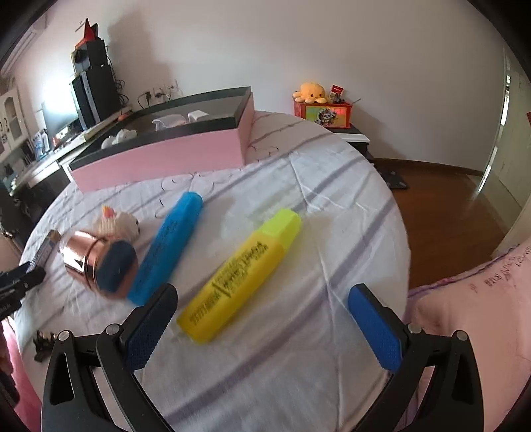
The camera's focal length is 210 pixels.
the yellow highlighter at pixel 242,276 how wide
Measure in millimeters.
around 25 mm

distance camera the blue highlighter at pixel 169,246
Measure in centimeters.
around 13.2 cm

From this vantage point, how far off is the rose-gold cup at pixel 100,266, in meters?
around 0.098 m

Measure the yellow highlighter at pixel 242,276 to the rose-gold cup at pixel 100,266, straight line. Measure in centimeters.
around 9.3 cm

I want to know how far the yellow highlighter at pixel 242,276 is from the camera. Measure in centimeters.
around 10.9 cm

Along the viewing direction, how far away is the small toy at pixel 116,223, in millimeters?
around 141 mm

